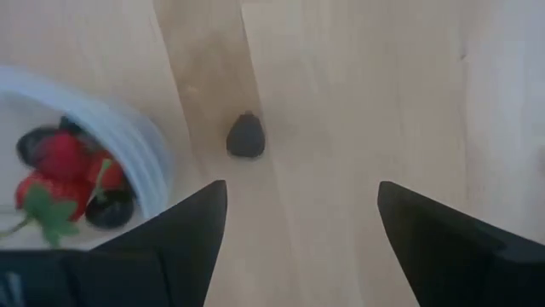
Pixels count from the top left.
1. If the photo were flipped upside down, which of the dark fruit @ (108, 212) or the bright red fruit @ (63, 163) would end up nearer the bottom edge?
the bright red fruit
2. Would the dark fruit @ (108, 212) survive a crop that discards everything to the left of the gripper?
no
